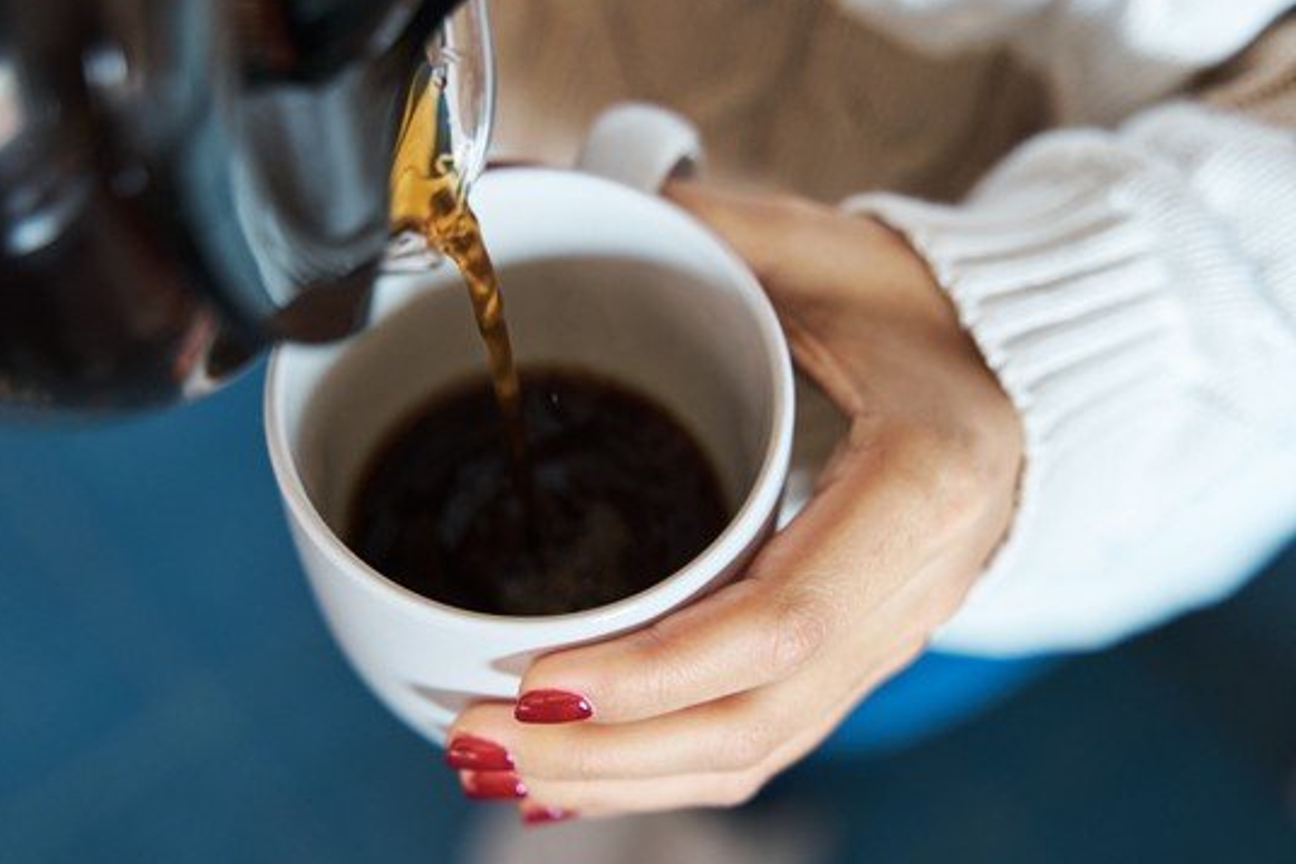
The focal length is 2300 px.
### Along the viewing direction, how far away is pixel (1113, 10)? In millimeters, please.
approx. 455 millimetres

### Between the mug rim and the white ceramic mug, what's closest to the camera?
the mug rim

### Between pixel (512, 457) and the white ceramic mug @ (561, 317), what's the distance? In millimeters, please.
approx. 28 millimetres

